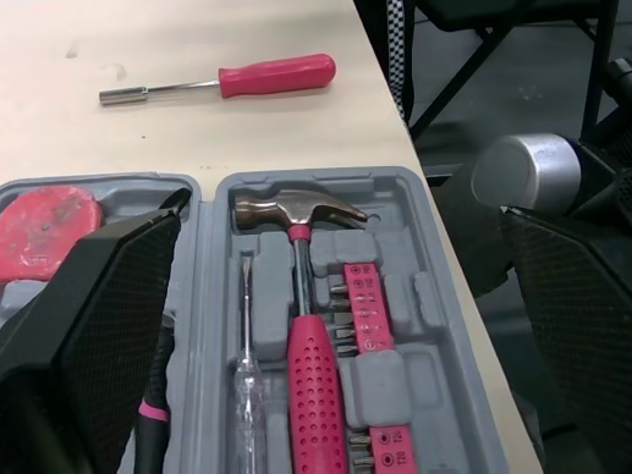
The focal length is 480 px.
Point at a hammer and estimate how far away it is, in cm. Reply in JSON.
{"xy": [295, 210], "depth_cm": 26.5}
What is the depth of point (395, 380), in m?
0.20
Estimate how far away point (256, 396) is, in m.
0.20
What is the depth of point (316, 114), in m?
0.34
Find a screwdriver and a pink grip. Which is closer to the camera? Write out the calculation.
Screwdriver: at (311, 71), depth ≈ 34.6 cm
Pink grip: at (313, 379), depth ≈ 20.5 cm
Comparison: 20.5 < 34.6
Closer: pink grip
